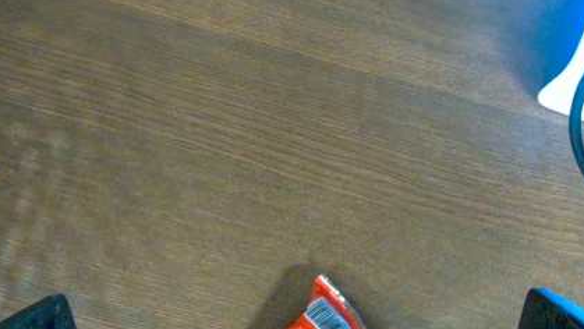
measured depth of the spot at 395,73 = 38.6 centimeters
measured depth of the spot at 475,269 = 35.7 centimeters
measured depth of the spot at 71,110 = 37.2 centimeters
measured depth of the spot at 179,241 = 35.5 centimeters
measured depth of the spot at 495,304 = 35.3 centimeters
